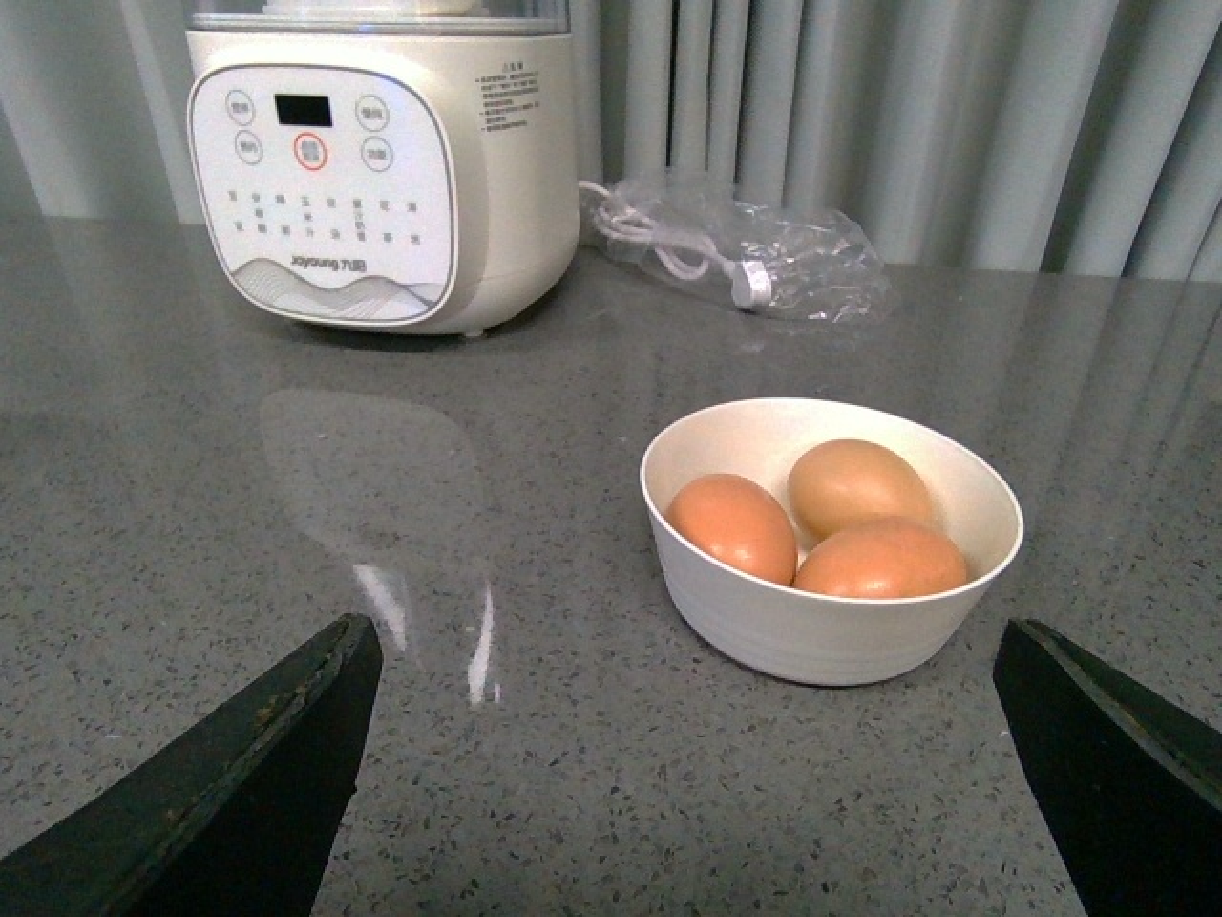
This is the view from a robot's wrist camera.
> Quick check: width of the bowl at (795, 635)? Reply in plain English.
The true width of the bowl at (795, 635) is 10.5 centimeters.
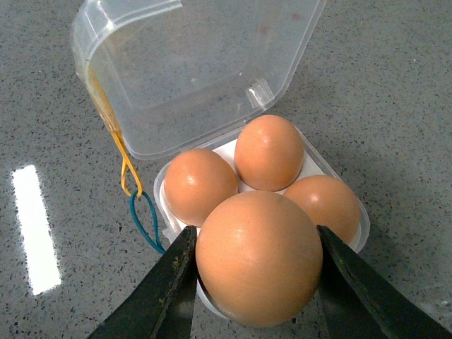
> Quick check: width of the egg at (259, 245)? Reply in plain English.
The true width of the egg at (259, 245) is 3.8 centimeters.
